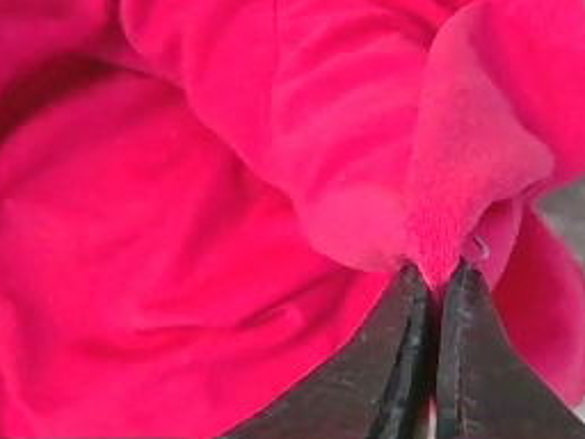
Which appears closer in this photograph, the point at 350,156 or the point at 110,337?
the point at 350,156

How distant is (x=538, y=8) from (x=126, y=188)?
0.144 metres

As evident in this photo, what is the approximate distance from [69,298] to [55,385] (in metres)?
0.028

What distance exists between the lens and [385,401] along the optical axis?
9.2 cm

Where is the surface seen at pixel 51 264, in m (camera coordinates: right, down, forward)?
(-0.077, 0.014, 0.315)

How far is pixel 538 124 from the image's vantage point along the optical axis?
25.9cm

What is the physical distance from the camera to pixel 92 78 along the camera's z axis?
1.013 ft

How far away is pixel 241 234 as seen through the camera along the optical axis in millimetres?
291

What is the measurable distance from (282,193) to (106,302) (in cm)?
7.0

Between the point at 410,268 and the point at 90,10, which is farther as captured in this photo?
the point at 90,10

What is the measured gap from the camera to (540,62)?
258mm

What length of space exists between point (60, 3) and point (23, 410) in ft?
0.430

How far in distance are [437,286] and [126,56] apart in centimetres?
18.6

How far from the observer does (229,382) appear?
0.298 m

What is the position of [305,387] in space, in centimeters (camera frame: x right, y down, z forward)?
(0.2, 1.8, 9.7)

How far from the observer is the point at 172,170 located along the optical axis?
0.986ft

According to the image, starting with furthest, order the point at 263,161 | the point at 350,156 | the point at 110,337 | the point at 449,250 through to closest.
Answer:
the point at 110,337 → the point at 263,161 → the point at 350,156 → the point at 449,250

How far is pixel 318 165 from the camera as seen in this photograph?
0.799 ft

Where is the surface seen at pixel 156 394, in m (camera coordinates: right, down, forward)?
(-0.042, 0.055, 0.303)

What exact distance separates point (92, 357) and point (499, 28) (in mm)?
168

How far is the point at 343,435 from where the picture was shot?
0.082 meters

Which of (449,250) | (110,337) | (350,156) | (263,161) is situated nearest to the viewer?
(449,250)
